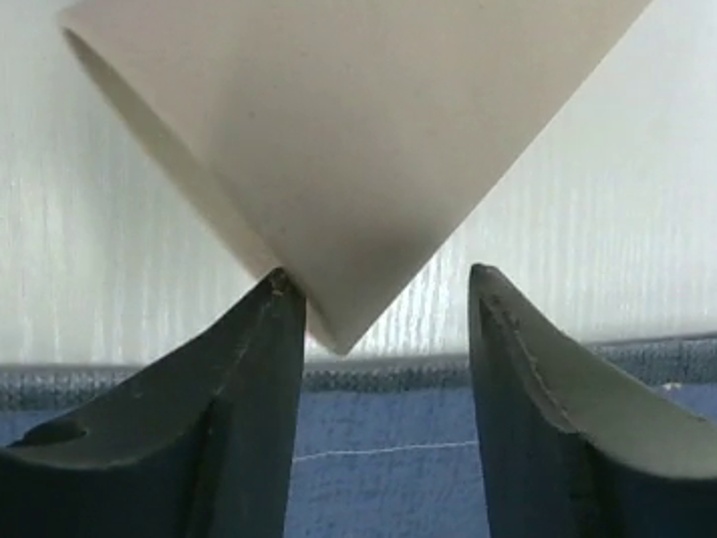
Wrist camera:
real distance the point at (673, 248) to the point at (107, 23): 18.8 centimetres
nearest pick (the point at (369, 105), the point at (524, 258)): The point at (369, 105)
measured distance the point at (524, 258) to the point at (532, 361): 13.8 centimetres
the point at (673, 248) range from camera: 24.7 centimetres
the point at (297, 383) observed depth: 14.1 centimetres
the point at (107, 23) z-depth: 12.9 centimetres
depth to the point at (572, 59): 16.9 centimetres
